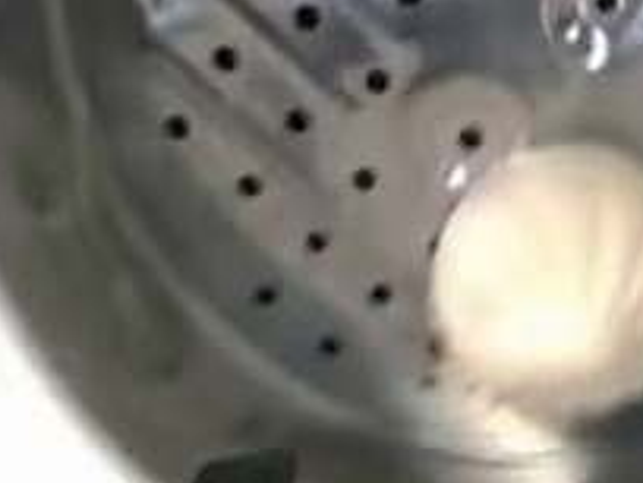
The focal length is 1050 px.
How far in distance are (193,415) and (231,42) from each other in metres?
0.098

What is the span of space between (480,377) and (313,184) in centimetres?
7.1

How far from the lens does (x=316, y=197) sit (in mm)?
298

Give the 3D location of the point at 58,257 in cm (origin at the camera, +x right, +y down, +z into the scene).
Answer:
(-5.8, 0.3, 24.2)

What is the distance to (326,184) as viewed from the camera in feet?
0.971

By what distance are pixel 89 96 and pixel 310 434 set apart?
0.116m

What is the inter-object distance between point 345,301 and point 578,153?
0.085 m

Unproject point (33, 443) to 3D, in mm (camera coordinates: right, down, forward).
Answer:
(-132, 94, 506)

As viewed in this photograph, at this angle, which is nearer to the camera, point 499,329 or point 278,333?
point 499,329

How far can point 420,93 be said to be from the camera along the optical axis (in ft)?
0.931

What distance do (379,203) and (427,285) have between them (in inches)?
1.18

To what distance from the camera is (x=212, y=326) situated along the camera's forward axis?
12.21 inches

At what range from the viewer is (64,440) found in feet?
1.657

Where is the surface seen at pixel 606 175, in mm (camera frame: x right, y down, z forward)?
(74, -17, 262)

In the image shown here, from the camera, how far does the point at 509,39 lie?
0.276m

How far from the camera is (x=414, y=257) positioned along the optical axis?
30.5cm

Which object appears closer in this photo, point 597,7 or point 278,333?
point 597,7

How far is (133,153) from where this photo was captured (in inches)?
11.33

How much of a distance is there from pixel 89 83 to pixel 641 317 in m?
0.153

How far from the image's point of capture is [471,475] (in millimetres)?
305
